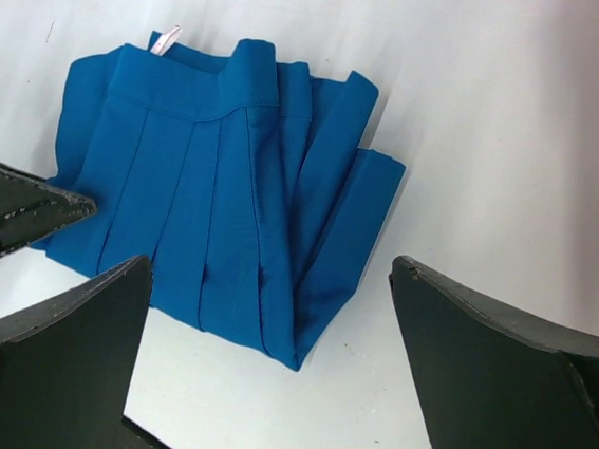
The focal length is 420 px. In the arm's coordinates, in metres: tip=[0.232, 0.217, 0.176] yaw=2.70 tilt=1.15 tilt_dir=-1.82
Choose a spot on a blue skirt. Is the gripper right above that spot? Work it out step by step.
Blue skirt: pixel (222, 167)
Spot straight below the gripper: (354, 288)
Gap right in the image ≈ -0.084 m
Gap up in the image ≈ 0.087 m
Image right, in the arm's axes = (cos(yaw), sin(yaw)) = (cos(2.70), sin(2.70)) = (-0.904, 0.427)
Image up, in the arm's axes = (-sin(yaw), cos(yaw)) = (-0.427, -0.904)
Move = gap right × image right + gap up × image up = -0.084 × (-0.904, 0.427) + 0.087 × (-0.427, -0.904) = (0.039, -0.115) m
Target = tip + move = (0.232, 0.217) + (0.039, -0.115) = (0.271, 0.102) m
Length of the move = √(0.039² + (-0.115)²) = 0.121 m
Lined up (within 0.02 m)? 0.121 ≥ 0.02, so no
